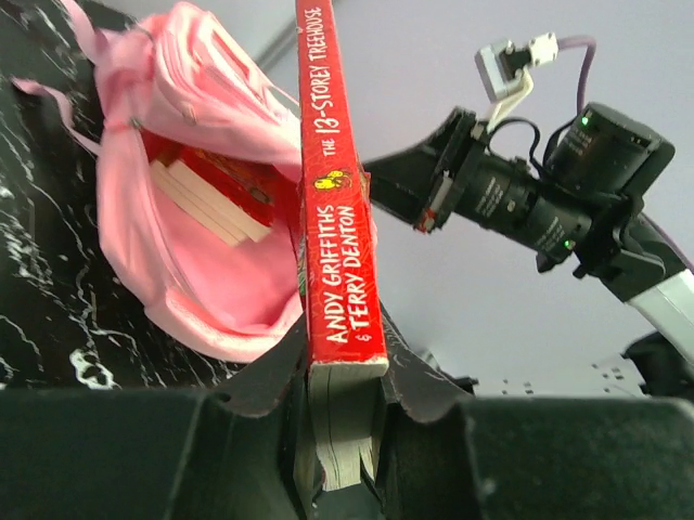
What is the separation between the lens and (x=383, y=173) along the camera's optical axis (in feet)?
1.16

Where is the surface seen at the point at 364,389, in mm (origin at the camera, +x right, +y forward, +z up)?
(4, 93, -28)

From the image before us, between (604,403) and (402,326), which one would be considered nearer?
(604,403)

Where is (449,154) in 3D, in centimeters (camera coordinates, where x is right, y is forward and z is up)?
(7.9, 33.0, 8.6)

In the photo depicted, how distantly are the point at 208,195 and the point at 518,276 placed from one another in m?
0.59

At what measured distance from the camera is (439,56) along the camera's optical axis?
795mm

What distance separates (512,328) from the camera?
2.704 feet

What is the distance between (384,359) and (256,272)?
435 millimetres

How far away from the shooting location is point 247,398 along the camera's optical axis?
0.07m

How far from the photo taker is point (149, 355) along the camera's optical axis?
0.39 metres

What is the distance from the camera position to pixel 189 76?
42.1cm

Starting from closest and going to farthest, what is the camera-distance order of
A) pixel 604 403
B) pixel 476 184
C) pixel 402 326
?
pixel 604 403, pixel 476 184, pixel 402 326

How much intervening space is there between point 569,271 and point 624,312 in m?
0.12

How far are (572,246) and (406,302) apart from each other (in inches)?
22.47

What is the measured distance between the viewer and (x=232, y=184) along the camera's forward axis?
484mm

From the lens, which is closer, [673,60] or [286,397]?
[286,397]

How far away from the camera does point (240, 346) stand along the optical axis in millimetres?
373

